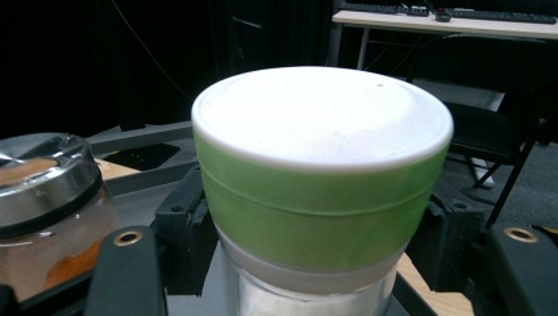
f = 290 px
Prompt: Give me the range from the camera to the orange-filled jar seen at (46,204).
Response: 10.7 centimeters

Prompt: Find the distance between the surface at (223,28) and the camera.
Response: 133.8 centimeters

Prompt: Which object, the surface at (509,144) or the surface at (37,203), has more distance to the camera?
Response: the surface at (509,144)

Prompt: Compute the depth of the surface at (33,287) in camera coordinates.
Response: 12.1 centimeters

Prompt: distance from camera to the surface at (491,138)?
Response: 100.3 centimeters

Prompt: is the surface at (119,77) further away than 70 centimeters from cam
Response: yes

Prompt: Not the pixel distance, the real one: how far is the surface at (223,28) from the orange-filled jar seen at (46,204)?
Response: 139.0 centimeters

